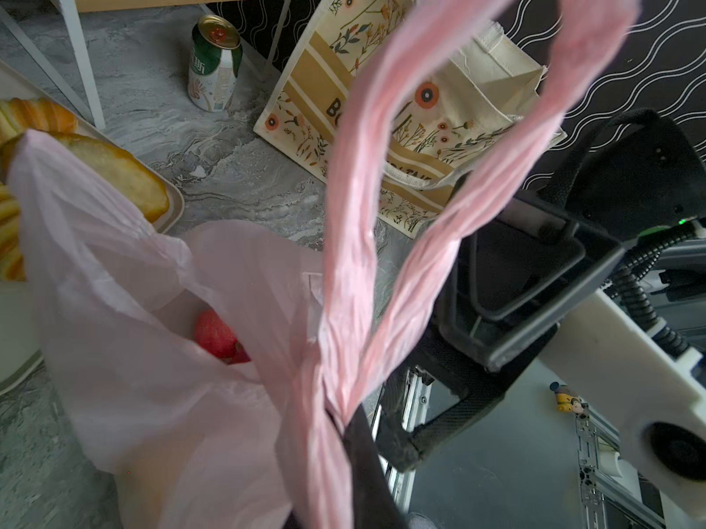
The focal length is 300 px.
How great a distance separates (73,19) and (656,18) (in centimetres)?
67.2

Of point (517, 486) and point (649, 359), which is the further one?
point (517, 486)

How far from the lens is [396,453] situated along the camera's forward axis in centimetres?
12.5

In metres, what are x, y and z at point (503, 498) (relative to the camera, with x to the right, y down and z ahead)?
(0.251, 0.365, 0.521)

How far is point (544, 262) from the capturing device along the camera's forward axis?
0.114 metres

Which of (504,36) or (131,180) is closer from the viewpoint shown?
(131,180)

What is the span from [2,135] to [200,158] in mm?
197

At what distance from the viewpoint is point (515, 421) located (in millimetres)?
596

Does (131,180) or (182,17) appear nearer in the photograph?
(131,180)

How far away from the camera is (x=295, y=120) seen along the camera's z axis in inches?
18.28

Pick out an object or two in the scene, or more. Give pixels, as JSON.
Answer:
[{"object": "red fruit", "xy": [216, 335]}]

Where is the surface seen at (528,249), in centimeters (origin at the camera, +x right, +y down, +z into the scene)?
(7.0, -0.6, 11.9)

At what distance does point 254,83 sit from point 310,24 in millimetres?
213

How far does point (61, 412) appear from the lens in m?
0.283

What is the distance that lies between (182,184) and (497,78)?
48.8cm

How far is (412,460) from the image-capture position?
0.125 m

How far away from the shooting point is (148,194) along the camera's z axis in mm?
341

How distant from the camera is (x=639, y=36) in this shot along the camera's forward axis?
15.59 inches
